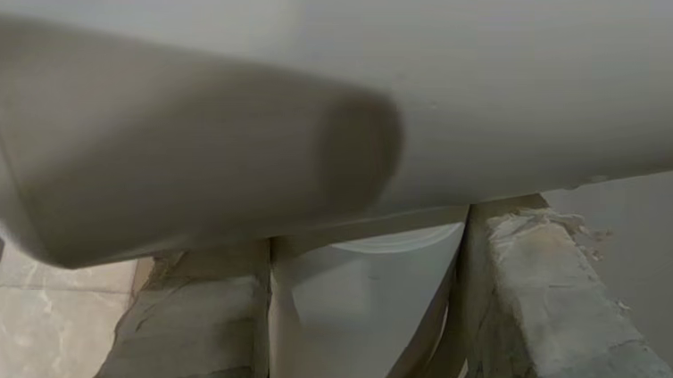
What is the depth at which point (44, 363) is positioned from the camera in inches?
42.60

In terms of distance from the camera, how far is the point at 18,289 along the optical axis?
3.430 feet

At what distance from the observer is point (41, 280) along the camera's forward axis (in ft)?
3.465

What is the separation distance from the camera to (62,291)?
3.553 ft

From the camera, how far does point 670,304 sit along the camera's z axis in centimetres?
106.3

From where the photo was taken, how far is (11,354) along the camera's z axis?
1054 mm

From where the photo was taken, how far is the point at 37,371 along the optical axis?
1.077 metres

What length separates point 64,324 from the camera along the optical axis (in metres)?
1.092
